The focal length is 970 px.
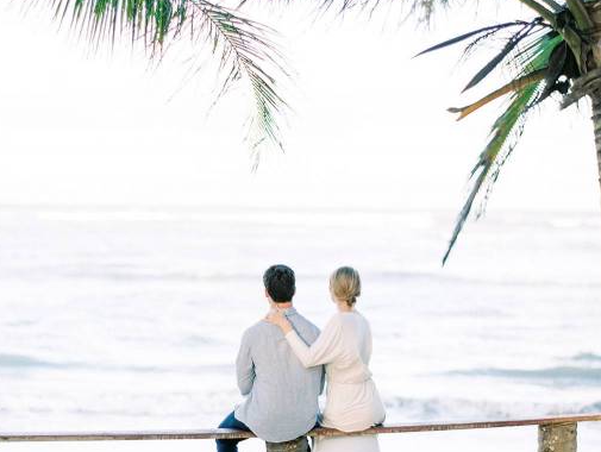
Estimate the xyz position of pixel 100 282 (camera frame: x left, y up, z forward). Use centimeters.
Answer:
(635, -179, 3046)

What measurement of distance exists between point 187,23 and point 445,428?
11.7ft

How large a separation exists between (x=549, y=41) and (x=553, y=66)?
1.20 metres

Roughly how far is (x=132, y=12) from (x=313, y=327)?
2631 millimetres

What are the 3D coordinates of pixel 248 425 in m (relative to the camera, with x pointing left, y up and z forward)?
(0.29, -1.09, 5.25)

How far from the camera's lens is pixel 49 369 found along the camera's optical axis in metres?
17.6

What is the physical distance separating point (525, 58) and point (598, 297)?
21787 mm

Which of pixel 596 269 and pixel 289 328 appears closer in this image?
pixel 289 328

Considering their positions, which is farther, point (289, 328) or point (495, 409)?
point (495, 409)

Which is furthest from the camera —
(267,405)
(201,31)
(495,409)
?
(495,409)

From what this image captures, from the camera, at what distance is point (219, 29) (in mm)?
7386

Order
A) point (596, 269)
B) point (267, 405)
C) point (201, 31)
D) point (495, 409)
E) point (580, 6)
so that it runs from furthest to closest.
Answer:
point (596, 269) → point (495, 409) → point (201, 31) → point (580, 6) → point (267, 405)

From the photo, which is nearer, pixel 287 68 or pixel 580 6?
pixel 580 6

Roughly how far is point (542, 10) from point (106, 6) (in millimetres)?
2843

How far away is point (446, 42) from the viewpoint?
628cm

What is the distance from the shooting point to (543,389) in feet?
54.8

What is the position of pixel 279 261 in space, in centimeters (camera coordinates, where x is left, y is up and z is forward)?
(84, -137, 3775)

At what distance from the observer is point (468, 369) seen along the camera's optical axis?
18108 mm

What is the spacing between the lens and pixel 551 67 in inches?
253

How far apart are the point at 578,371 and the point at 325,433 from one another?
1377 centimetres

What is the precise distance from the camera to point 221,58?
7.47 meters

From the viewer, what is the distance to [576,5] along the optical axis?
20.3 feet

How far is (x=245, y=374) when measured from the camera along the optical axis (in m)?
5.31
